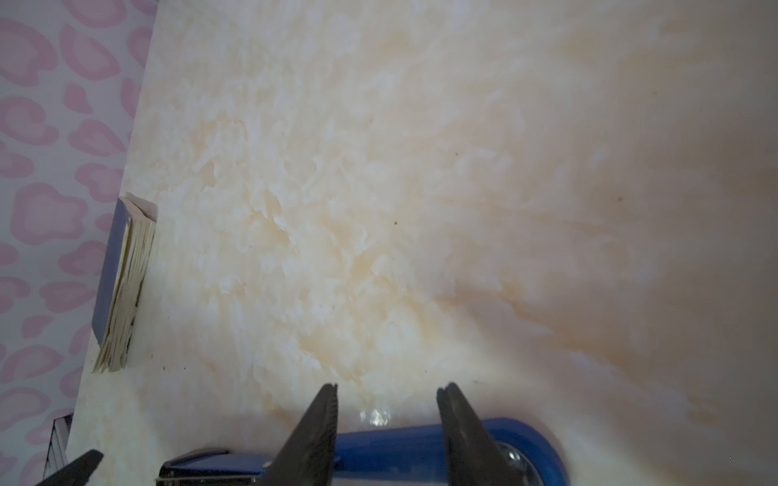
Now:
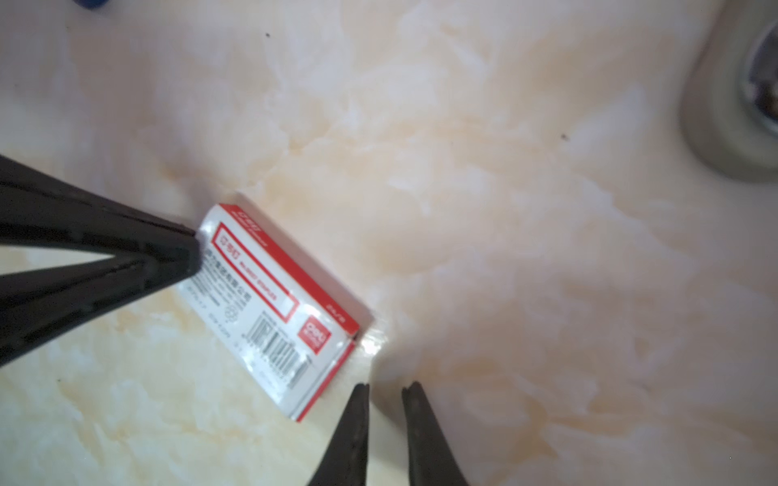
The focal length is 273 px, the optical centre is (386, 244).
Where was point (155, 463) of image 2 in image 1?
out of view
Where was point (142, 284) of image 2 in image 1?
moved
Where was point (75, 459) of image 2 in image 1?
out of view
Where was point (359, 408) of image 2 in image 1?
on the gripper
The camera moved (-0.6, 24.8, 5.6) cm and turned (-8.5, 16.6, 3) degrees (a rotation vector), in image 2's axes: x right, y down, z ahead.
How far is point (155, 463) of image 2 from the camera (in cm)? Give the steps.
Match in image 1: out of view, so can't triangulate
Depth ≈ 13.4 cm
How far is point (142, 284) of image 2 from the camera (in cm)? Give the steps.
Match in image 1: it moved, so can't triangulate
Depth ≈ 9.6 cm
